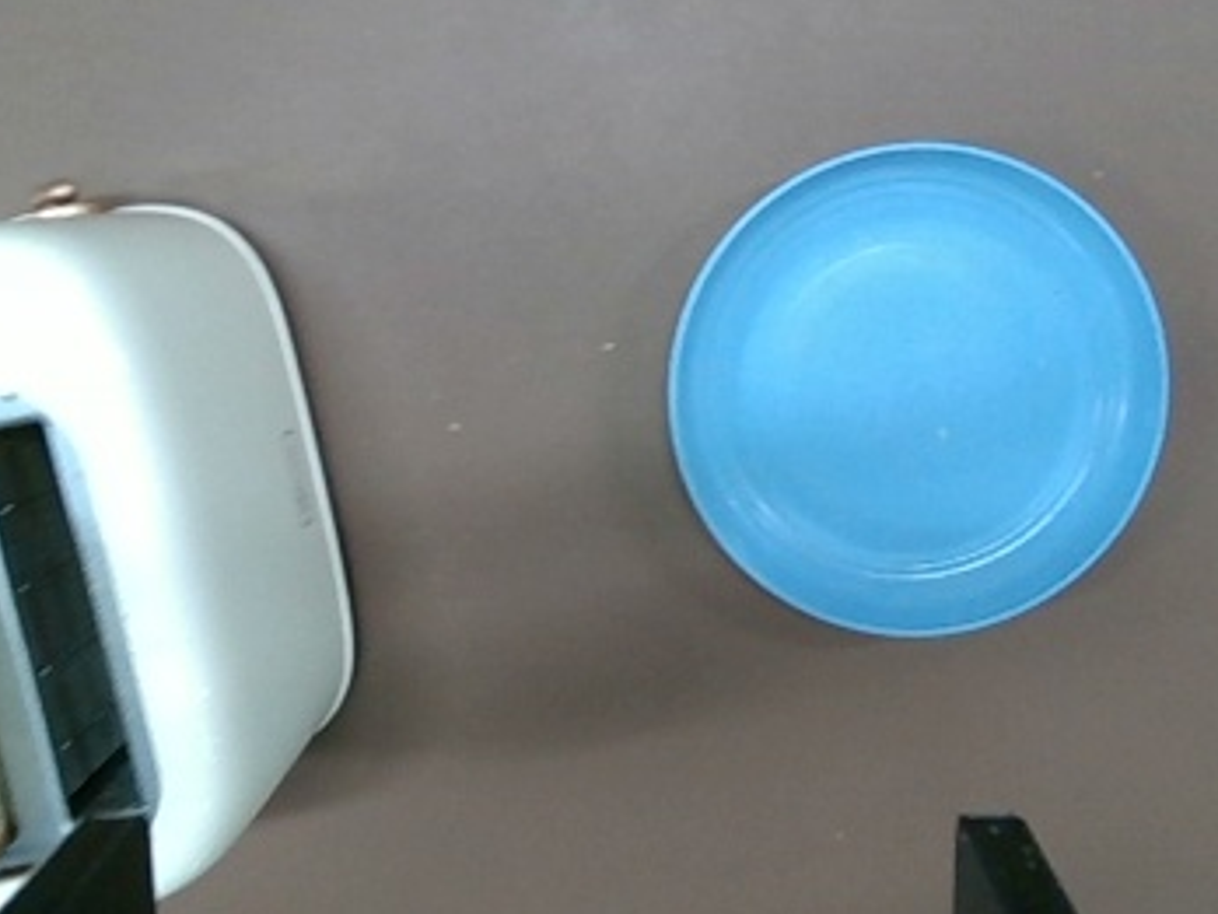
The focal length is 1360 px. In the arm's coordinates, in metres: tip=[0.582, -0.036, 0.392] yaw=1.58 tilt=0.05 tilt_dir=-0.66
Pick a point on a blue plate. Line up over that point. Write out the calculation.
Blue plate: at (918, 386)
Going straight down, the gripper lands at: (652, 353)
Offset right in the picture ~ 0.109 m
Offset up in the picture ~ -0.015 m
Picture right, in the arm's axes = (cos(yaw), sin(yaw)) = (cos(1.58), sin(1.58)) = (-0.009, 1.000)
Picture up, in the arm's axes = (-sin(yaw), cos(yaw)) = (-1.000, -0.009)
Move = offset right * picture right + offset up * picture up = 0.109 * (-0.009, 1.000) + (-0.015) * (-1.000, -0.009) = (0.014, 0.109) m
New position = tip + move = (0.582, -0.036) + (0.014, 0.109) = (0.596, 0.073) m
Distance to move = sqrt(0.014**2 + 0.109**2) = 0.110 m
Lined up before moving (within 0.02 m)? 0.110 >= 0.02, so no
